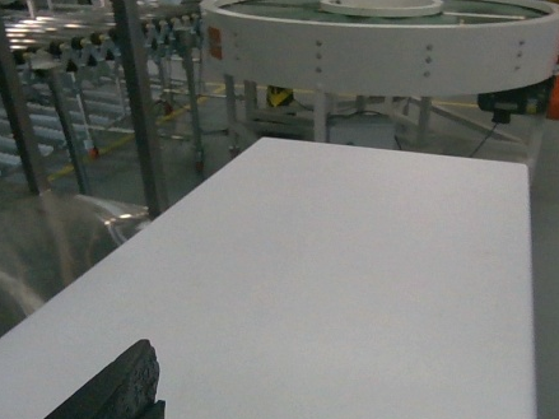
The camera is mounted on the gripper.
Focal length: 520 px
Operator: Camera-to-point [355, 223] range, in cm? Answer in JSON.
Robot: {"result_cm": 69.7}
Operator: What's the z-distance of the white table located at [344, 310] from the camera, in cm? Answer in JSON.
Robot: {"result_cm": 52.4}
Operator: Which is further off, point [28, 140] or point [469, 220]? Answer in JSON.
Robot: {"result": "point [28, 140]"}
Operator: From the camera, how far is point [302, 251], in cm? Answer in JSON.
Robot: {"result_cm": 63.6}
